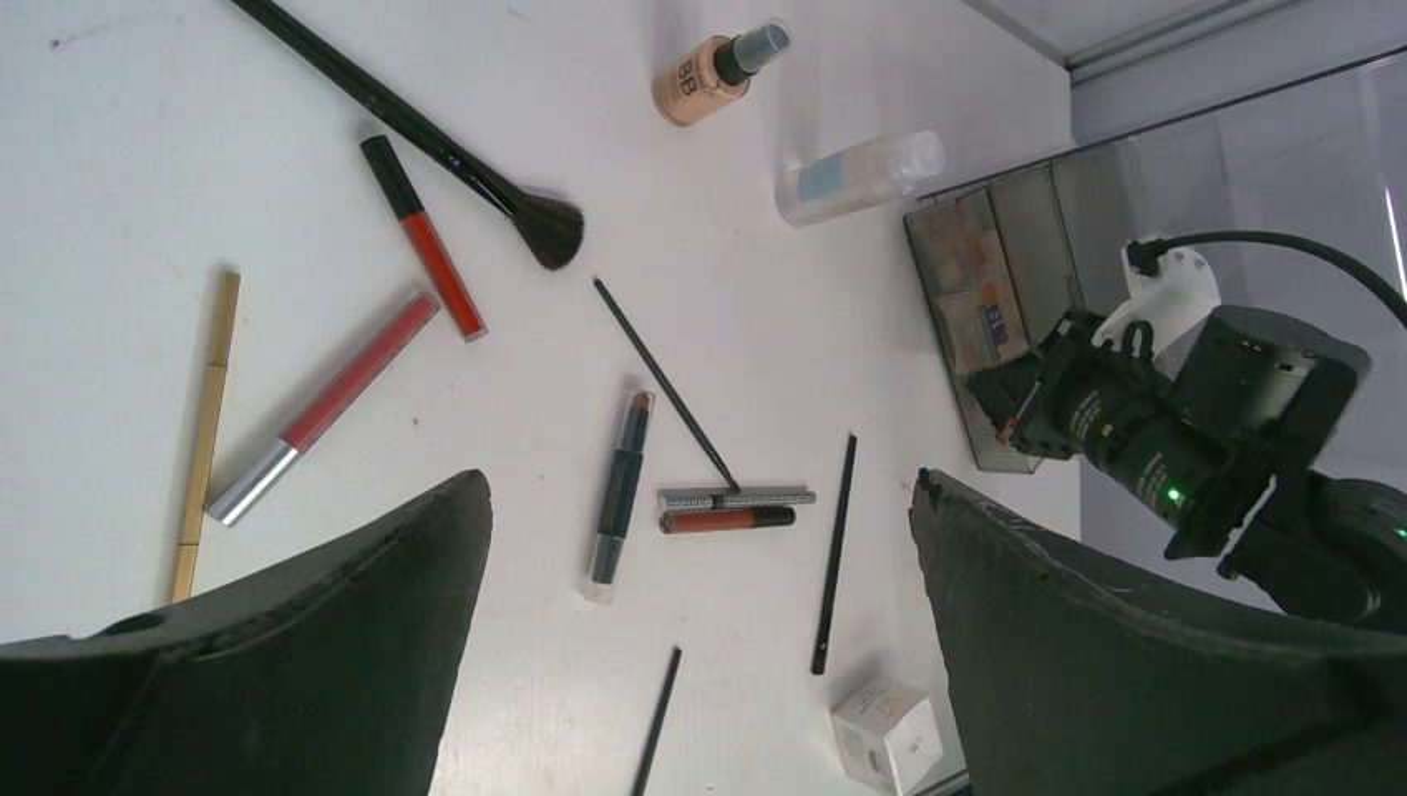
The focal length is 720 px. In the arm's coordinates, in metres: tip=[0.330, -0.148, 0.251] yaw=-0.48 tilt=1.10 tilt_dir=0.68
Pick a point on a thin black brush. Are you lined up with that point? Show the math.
Thin black brush: pixel (550, 223)
Spot straight below the gripper: (389, 471)
Gap right in the image ≈ 0.073 m
Gap up in the image ≈ 0.130 m
Image right, in the arm's axes = (cos(yaw), sin(yaw)) = (cos(-0.48), sin(-0.48)) = (0.887, -0.462)
Image up, in the arm's axes = (-sin(yaw), cos(yaw)) = (0.462, 0.887)
Move = gap right × image right + gap up × image up = 0.073 × (0.887, -0.462) + 0.130 × (0.462, 0.887) = (0.125, 0.082) m
Goal = tip + move = (0.330, -0.148) + (0.125, 0.082) = (0.455, -0.066) m
Length of the move = √(0.125² + 0.082²) = 0.149 m
Lined up (within 0.02 m)? 0.149 ≥ 0.02, so no
